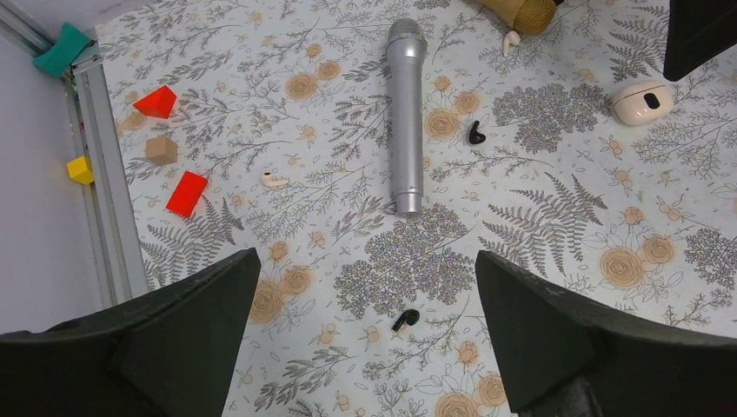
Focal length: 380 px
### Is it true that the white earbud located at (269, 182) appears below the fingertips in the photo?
no

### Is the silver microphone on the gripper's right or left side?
right

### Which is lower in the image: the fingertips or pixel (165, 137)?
the fingertips

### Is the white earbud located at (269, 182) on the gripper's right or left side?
left

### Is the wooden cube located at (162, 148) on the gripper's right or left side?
left

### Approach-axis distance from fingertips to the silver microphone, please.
~332 millimeters

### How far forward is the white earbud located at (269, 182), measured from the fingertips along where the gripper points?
~220 millimeters

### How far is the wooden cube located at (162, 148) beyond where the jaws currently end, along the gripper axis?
~258 millimeters

